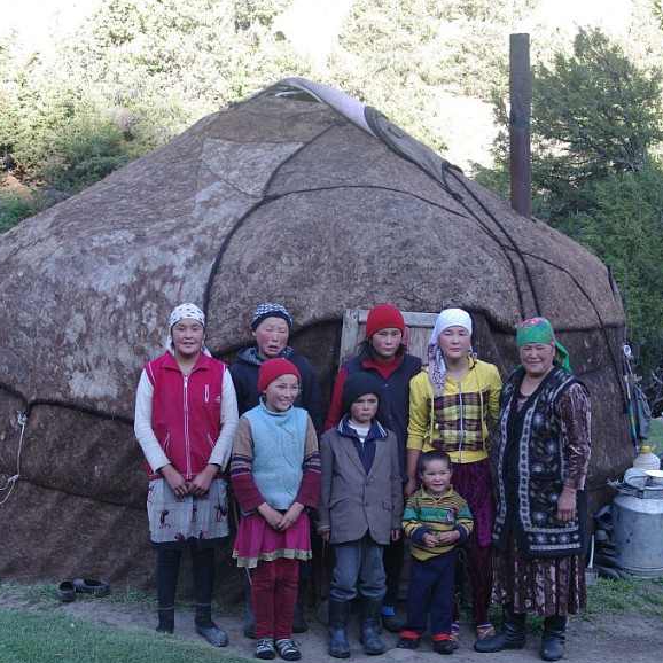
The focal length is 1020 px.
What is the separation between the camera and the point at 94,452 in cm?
526

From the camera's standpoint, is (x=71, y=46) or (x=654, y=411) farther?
(x=71, y=46)

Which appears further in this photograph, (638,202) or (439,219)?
(638,202)

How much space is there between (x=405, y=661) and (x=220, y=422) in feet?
4.23

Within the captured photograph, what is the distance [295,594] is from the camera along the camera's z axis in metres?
4.41

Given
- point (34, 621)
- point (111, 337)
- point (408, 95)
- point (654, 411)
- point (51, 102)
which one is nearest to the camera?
point (34, 621)

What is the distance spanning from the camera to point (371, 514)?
444 centimetres

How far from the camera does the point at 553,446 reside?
439cm

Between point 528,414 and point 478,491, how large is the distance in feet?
1.45

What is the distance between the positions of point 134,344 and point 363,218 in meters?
1.39

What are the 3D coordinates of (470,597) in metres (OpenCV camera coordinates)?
(0.71, 1.35, 5.19)

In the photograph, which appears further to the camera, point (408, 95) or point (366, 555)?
point (408, 95)

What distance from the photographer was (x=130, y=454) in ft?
17.1

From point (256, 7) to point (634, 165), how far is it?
505 inches

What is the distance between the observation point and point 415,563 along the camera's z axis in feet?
14.8

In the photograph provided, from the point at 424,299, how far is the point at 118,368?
63.7 inches

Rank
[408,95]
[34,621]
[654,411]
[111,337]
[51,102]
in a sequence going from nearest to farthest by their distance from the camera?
[34,621] < [111,337] < [654,411] < [51,102] < [408,95]

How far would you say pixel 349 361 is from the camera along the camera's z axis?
475cm

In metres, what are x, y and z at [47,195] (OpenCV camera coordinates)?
(-5.18, -2.48, 18.64)

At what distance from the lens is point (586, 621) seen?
509 centimetres

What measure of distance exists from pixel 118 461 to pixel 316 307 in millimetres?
1280

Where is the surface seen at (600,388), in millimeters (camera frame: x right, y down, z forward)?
(1630, 344, 6210)

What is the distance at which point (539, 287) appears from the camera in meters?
5.84
